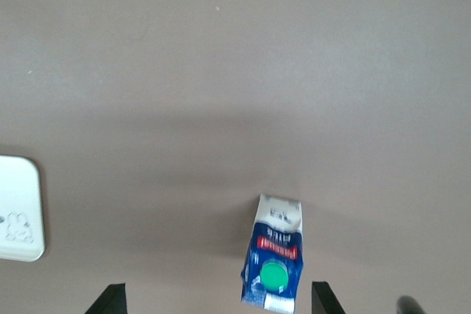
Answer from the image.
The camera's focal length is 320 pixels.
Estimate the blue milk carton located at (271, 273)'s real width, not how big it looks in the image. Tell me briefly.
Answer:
6.9 centimeters or so.
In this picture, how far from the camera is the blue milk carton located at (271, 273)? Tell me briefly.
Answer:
Somewhere near 38.5 centimeters.
